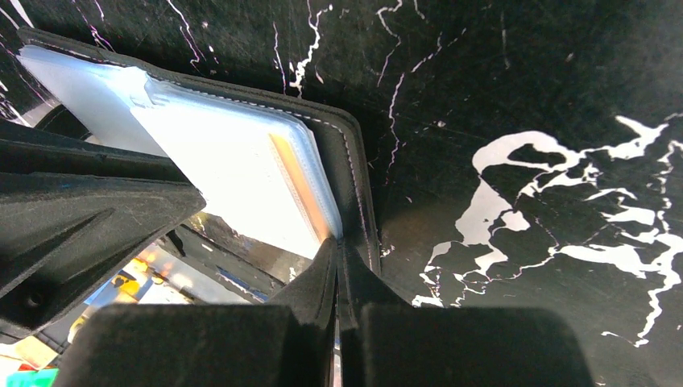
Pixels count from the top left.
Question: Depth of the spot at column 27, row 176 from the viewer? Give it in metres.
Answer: 0.117 metres

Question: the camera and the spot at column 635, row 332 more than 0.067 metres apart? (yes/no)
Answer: Yes

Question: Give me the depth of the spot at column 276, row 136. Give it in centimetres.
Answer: 9.8 centimetres

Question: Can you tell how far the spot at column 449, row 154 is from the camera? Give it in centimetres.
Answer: 8.9 centimetres

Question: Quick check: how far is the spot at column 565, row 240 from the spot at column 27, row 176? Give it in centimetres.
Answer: 16.8 centimetres

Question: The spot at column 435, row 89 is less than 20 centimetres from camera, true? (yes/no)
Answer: Yes

